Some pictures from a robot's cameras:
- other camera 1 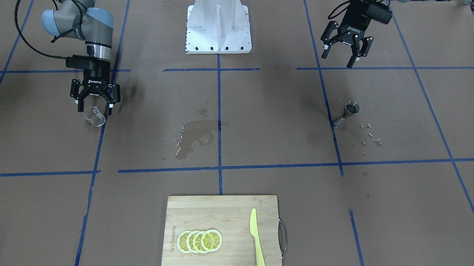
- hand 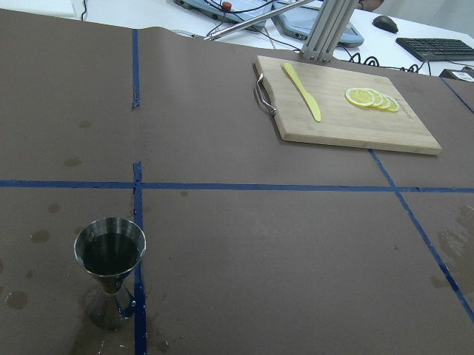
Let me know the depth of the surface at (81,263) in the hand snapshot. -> ~23.3cm.
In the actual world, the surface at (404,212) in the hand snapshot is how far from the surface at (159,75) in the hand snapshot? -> ~45.8cm.
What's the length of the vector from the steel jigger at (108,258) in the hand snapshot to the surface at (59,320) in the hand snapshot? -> ~9.2cm.
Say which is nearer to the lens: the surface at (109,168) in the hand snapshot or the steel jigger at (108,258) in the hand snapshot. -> The steel jigger at (108,258) in the hand snapshot.
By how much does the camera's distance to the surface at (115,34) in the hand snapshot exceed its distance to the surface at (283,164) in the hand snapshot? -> ~12.0cm.
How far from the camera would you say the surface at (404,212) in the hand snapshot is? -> ~52.7cm.
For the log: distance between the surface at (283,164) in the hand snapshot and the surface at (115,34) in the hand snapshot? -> ~40.9cm.
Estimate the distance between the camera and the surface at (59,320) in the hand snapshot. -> ~30.7cm.
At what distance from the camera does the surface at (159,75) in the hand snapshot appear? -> ~59.5cm.
